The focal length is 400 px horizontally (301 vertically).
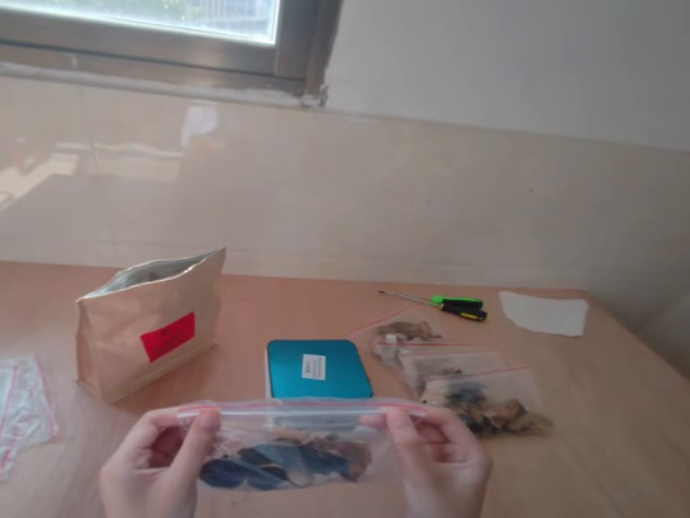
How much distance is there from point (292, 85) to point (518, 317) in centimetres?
62.2

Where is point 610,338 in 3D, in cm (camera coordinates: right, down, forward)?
(45.2, 18.9, 74.3)

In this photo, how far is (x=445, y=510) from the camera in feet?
0.780

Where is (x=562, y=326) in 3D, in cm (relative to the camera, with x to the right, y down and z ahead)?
(37.7, 16.3, 75.0)

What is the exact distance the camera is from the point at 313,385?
488mm

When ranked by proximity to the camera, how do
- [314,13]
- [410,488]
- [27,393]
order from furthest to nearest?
[314,13] → [27,393] → [410,488]

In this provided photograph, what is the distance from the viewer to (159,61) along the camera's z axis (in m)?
0.510

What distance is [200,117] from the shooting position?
4.027 ft

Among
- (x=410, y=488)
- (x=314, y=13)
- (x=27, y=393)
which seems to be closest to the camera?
(x=410, y=488)

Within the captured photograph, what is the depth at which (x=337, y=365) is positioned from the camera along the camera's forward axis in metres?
0.530

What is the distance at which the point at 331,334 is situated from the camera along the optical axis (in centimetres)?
62.3

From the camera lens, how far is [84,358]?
0.384 m

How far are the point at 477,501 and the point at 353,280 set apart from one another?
561 millimetres

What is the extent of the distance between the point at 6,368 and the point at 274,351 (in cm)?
33.0

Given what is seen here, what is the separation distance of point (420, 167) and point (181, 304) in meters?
0.451

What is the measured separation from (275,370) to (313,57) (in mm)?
526

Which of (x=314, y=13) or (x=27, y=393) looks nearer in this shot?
(x=27, y=393)

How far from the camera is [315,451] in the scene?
10.23 inches

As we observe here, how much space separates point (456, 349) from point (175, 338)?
0.406 metres

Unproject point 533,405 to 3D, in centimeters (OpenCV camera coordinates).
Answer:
(24.1, 25.6, 53.6)

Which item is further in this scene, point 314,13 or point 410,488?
point 314,13

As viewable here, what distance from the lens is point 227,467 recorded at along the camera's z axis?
0.252 meters
